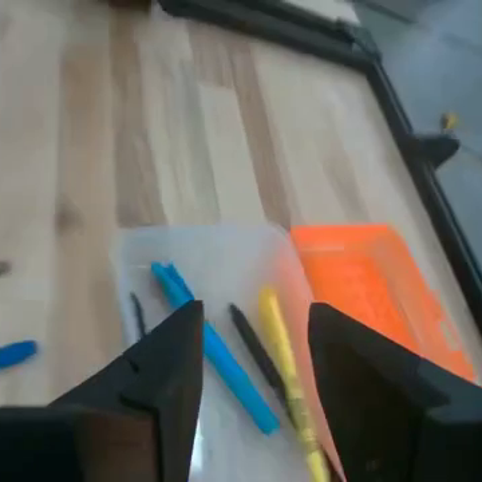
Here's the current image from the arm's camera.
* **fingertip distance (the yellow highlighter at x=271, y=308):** 212 millimetres.
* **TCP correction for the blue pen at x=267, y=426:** 21 millimetres to the right; 145 millimetres down.
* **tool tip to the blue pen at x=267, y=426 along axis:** 117 millimetres.
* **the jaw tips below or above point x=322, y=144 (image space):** Below.
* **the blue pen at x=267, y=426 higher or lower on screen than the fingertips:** Lower.
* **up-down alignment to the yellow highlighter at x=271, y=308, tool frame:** 100 millimetres down.
